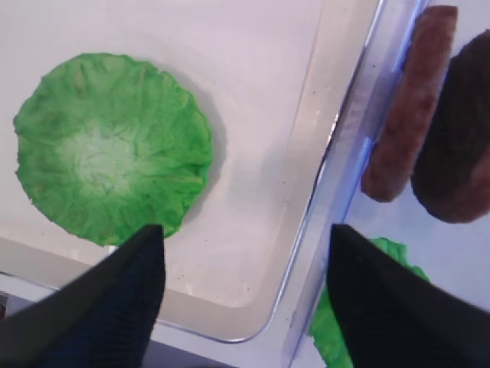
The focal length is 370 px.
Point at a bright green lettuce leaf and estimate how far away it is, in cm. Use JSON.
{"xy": [116, 149], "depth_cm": 23.0}
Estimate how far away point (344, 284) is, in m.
0.10
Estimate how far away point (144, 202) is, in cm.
23.2
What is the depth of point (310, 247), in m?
0.25
